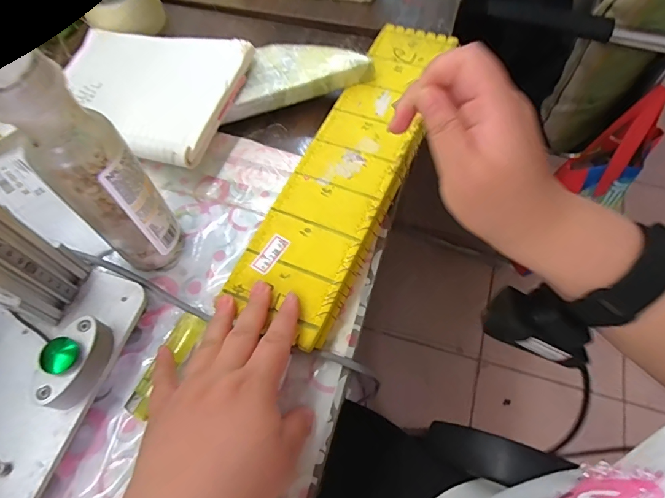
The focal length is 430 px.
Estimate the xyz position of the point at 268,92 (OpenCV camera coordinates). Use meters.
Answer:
(-0.060, -0.146, 0.400)

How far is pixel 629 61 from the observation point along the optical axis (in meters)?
0.603

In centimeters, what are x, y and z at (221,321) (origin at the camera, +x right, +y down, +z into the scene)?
(-7.7, 5.0, 29.7)

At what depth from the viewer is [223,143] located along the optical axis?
1.374ft

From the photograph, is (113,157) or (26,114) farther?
(113,157)

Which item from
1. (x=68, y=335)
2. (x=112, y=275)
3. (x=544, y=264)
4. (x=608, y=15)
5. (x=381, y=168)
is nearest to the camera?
(x=544, y=264)

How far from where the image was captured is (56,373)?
0.270 m

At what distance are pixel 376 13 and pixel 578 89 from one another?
0.374m

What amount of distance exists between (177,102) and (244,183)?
3.78 inches

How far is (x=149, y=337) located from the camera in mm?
330

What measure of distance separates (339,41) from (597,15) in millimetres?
367

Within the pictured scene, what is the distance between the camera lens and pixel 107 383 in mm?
312

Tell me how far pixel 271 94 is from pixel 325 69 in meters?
0.056

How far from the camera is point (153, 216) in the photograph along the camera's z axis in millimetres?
311

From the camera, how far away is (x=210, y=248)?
14.36 inches

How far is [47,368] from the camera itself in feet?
0.878

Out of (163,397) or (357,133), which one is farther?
(357,133)

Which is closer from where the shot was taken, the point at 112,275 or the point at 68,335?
the point at 68,335

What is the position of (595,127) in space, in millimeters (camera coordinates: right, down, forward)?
(423, -195, 690)

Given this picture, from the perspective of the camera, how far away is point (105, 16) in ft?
1.511

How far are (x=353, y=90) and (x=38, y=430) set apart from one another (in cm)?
37.1

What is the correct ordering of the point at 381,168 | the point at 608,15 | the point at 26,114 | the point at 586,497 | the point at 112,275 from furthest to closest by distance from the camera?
the point at 608,15 → the point at 381,168 → the point at 112,275 → the point at 26,114 → the point at 586,497

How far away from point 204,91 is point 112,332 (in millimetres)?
225
